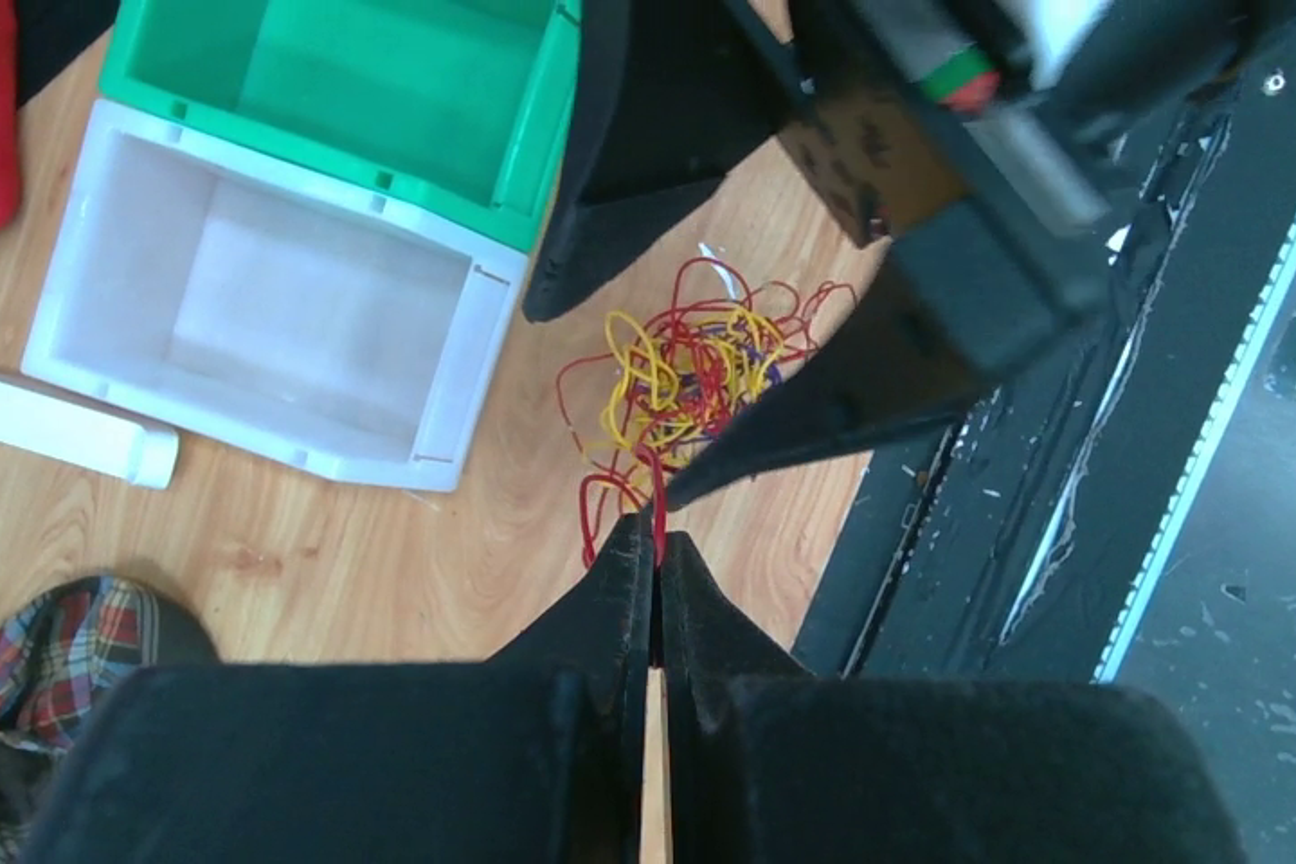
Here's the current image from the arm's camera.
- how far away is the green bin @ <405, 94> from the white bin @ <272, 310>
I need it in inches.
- 5.1 in.
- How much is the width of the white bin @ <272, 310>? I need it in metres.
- 0.118 m.
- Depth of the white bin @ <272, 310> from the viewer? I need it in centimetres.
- 39.9 cm.
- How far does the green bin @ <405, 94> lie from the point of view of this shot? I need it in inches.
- 15.4 in.
